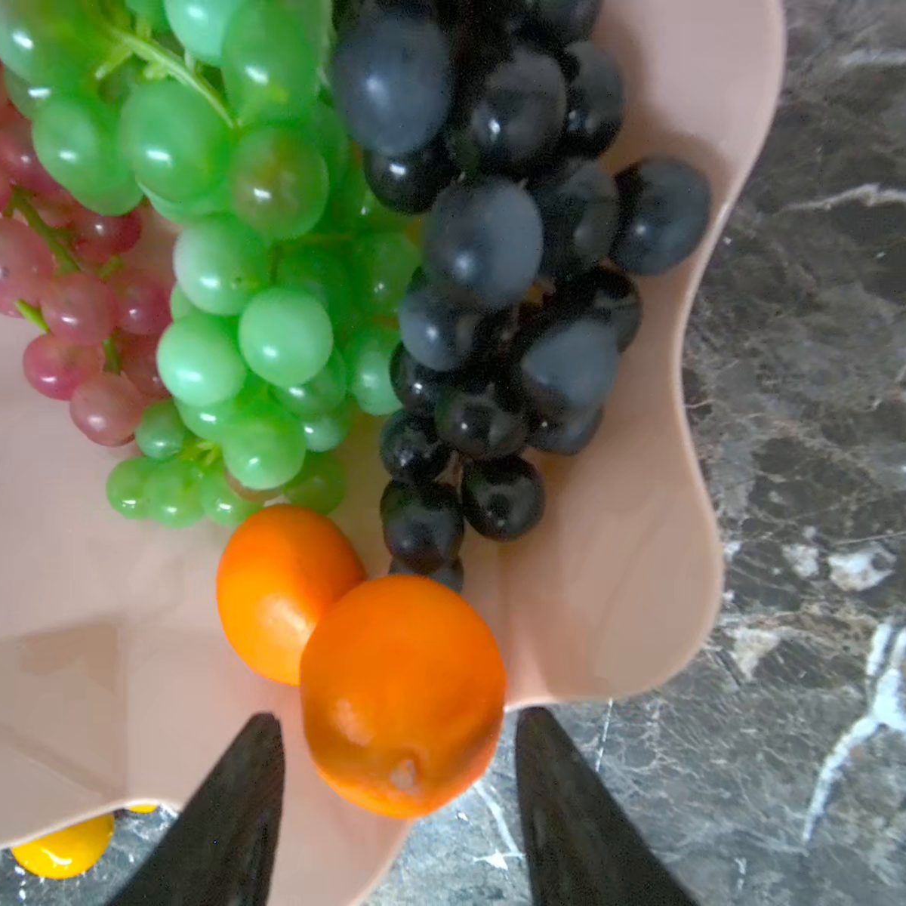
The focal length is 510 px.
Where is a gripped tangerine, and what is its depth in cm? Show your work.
Position in the image: (413, 738)
Opposite edges: (299, 685), (504, 707)
Apparent size = √((504 − 299)² + (707 − 685)²) = 206 px
Physical size ≈ 3.8 cm
Depth = focal length × physical size / apparent size = 510 × 3.8 / 206 = 9.4 cm
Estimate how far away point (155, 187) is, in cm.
9.3
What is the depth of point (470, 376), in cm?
9.7
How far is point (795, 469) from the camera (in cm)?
14.8
